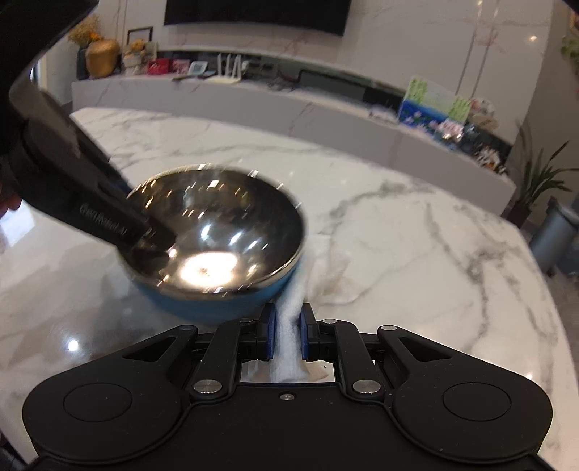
The range offset of the spot at column 487, row 194 beyond the white cloth at column 290, row 337 is 106.9 centimetres.
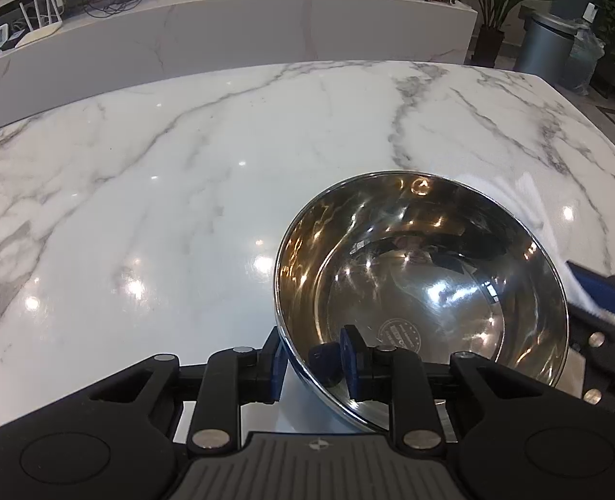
The range offset of the spot at column 287, row 4 beyond the marble table at column 141, row 198 is 81.9 centimetres.
